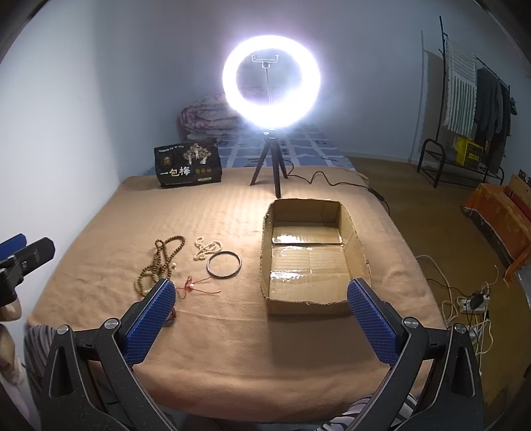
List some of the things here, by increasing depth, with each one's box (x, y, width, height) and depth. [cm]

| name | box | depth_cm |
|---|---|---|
| red string bracelet | [176, 276, 45, 24] | 35.7 |
| brown bead necklace | [134, 235, 52, 62] | 38.9 |
| cardboard box | [261, 199, 110, 115] | 41.5 |
| ring light | [222, 35, 98, 94] | 47.5 |
| black package | [154, 138, 68, 49] | 65.5 |

